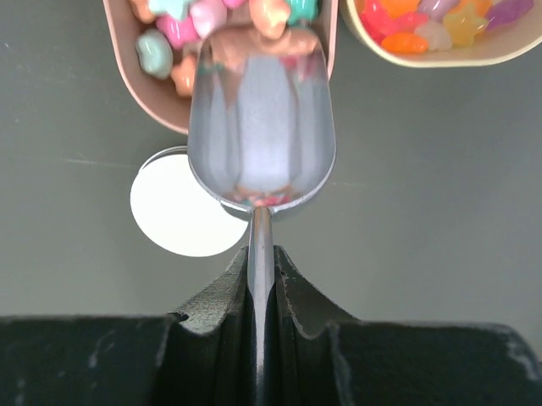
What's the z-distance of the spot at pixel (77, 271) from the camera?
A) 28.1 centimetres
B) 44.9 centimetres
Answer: A
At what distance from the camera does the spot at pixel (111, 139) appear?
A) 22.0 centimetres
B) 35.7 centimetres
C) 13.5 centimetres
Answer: A
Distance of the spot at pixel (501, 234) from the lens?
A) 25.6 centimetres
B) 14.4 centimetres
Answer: A
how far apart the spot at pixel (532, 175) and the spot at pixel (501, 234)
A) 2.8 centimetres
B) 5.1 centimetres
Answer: B
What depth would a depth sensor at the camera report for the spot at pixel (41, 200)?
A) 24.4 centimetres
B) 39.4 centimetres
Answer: A
